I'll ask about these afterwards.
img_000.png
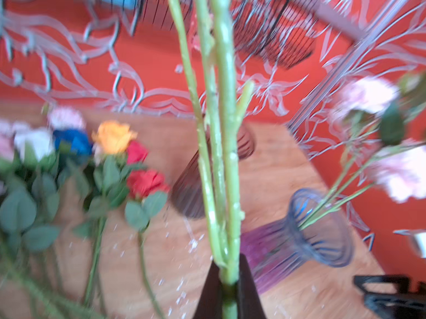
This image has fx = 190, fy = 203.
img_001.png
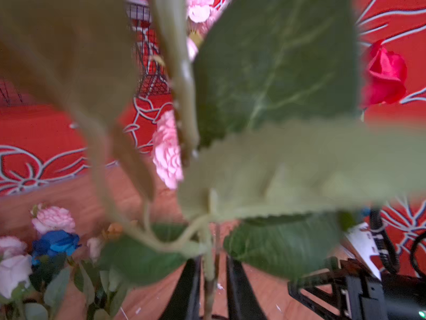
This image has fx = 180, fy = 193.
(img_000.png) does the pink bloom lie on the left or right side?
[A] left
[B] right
[B]
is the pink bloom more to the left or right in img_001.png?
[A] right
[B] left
[B]
